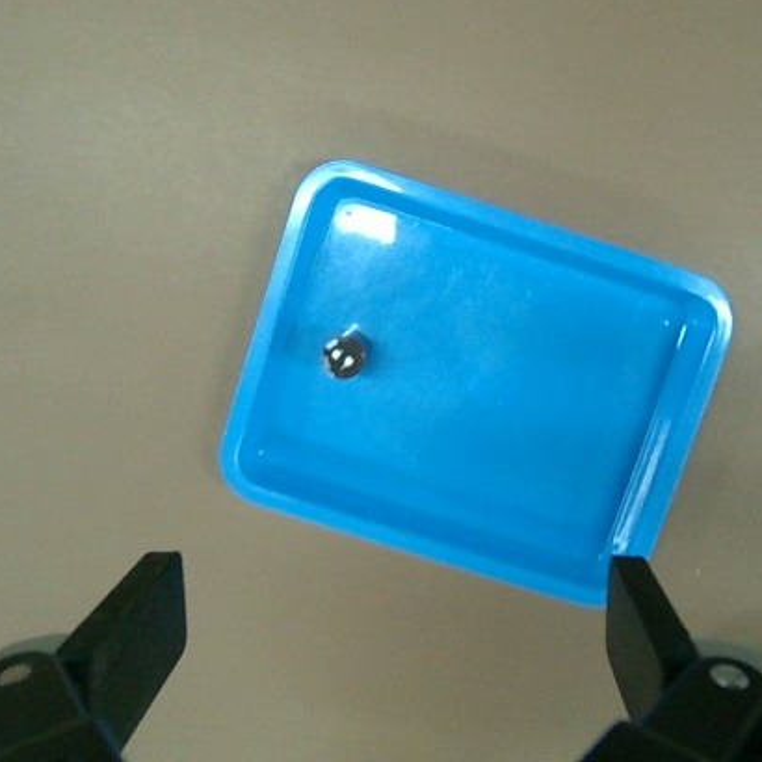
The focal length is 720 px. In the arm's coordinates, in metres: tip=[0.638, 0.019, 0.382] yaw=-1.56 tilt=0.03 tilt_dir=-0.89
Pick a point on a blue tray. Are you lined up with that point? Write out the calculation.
Blue tray: pixel (506, 435)
Going straight down, the gripper lands at: (418, 368)
Gap right in the image ≈ 0.067 m
Gap up in the image ≈ -0.056 m
Image right, in the arm's axes = (cos(yaw), sin(yaw)) = (cos(-1.56), sin(-1.56)) = (0.011, -1.000)
Image up, in the arm's axes = (-sin(yaw), cos(yaw)) = (1.000, 0.011)
Move = gap right * image right + gap up * image up = 0.067 * (0.011, -1.000) + (-0.056) * (1.000, 0.011) = (-0.055, -0.068) m
Target = tip + move = (0.638, 0.019) + (-0.055, -0.068) = (0.583, -0.049) m
Length of the move = sqrt((-0.055)^2 + (-0.068)^2) = 0.087 m
Lined up (within 0.02 m)? 0.087 >= 0.02, so no
